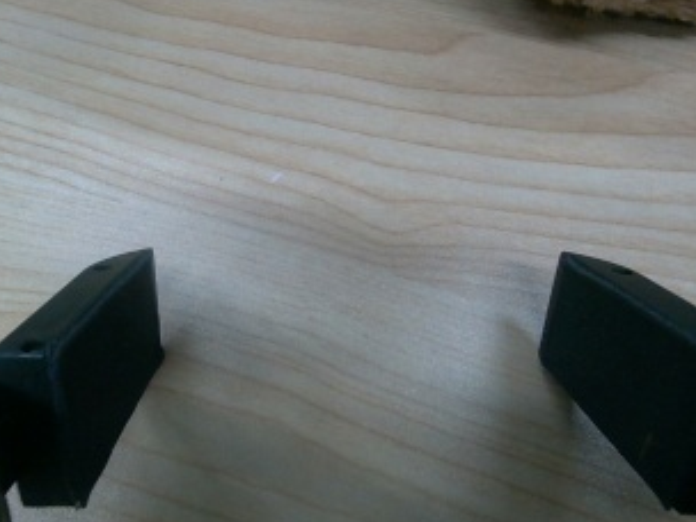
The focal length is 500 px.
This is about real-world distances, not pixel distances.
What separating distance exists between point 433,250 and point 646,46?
97mm

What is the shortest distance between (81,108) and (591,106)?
0.139 m

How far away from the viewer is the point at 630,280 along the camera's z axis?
3.20 inches

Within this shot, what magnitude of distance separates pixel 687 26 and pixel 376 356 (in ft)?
0.462

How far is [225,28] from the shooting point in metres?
0.147

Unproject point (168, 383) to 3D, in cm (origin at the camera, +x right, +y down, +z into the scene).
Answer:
(-3.7, 2.5, 9.8)

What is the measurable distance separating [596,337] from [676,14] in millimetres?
121

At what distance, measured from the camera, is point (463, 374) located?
10.4 cm

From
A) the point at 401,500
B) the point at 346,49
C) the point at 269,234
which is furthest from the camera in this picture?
the point at 346,49

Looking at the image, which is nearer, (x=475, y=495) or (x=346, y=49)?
(x=475, y=495)

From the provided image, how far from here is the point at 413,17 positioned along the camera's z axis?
0.153 meters

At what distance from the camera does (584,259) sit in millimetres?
87

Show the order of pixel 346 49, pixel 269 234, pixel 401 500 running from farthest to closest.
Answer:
pixel 346 49, pixel 269 234, pixel 401 500

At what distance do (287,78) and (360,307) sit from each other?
7.1 centimetres

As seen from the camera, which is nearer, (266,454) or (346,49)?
(266,454)

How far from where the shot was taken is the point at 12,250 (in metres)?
0.109

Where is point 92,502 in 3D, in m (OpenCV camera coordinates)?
(-0.047, 0.045, 0.088)

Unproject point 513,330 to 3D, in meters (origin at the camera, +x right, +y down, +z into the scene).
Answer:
(0.035, 0.015, 0.109)

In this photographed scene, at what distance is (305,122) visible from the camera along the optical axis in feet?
0.432

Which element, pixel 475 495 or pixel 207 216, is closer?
pixel 475 495

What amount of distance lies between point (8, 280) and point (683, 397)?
126mm

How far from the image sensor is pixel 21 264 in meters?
0.108

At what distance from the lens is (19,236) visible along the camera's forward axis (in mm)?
111
